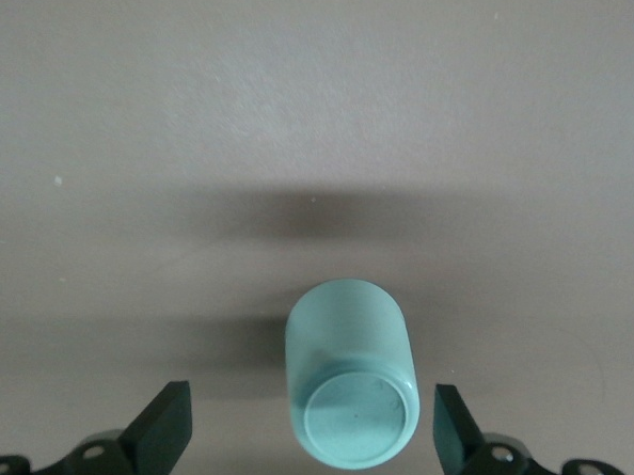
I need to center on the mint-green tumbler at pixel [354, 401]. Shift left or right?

Right.

